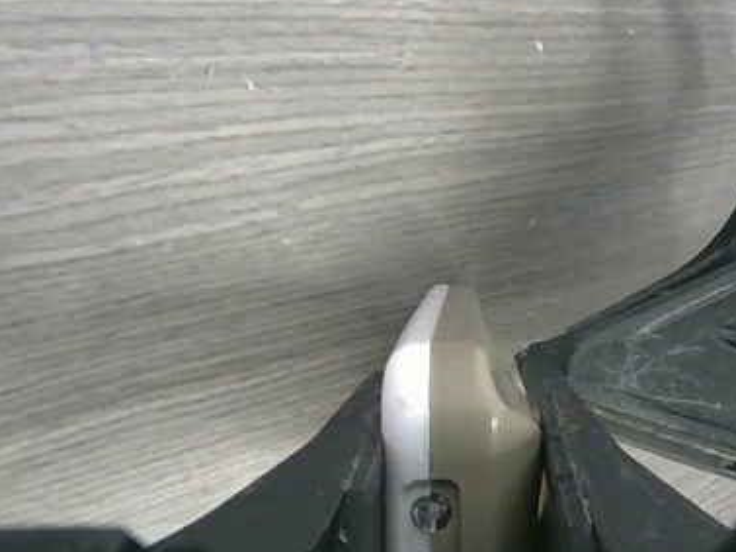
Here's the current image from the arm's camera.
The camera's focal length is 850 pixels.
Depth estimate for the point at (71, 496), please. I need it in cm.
18.4 centimetres.

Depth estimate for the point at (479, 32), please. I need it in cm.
23.9 centimetres.

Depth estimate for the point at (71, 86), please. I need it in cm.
18.1 centimetres.

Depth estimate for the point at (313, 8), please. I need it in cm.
21.0 centimetres.

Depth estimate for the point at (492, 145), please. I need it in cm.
24.4 centimetres.

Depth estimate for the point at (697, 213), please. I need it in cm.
29.8 centimetres.

